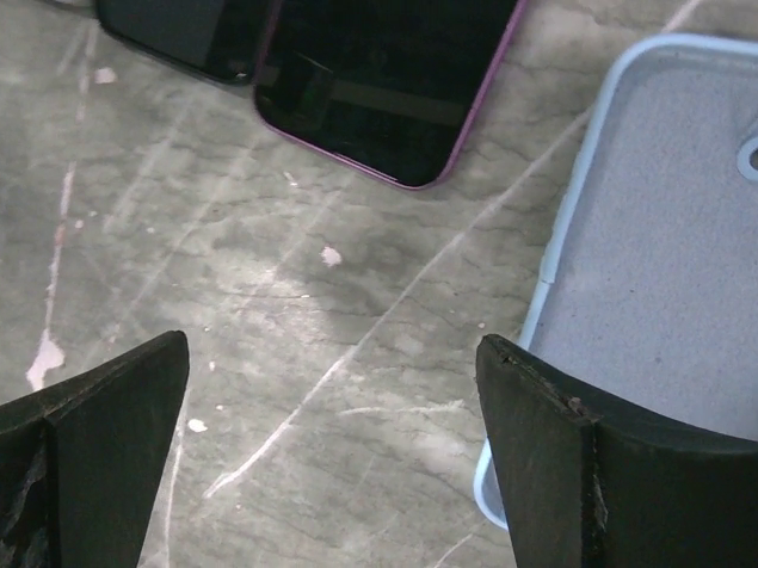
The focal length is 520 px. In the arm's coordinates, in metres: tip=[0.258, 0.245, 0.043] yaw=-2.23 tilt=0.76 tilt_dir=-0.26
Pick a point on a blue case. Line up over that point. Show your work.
Blue case: at (695, 263)
Spot straight below the gripper: (369, 317)
Error right in the picture: about 0.096 m
Error up in the picture: about 0.024 m
Picture right, in the arm's axes = (cos(yaw), sin(yaw)) = (cos(-2.23), sin(-2.23)) = (-0.612, -0.790)
Picture up, in the arm's axes = (-sin(yaw), cos(yaw)) = (0.790, -0.612)
Move = error right * picture right + error up * picture up = 0.096 * (-0.612, -0.790) + 0.024 * (0.790, -0.612) = (-0.040, -0.091) m
Target = tip + move = (0.258, 0.245) + (-0.040, -0.091) = (0.218, 0.154) m
Length of the move = sqrt((-0.040)^2 + (-0.091)^2) = 0.099 m
Lined up before moving (within 0.02 m)? 0.099 >= 0.02, so no
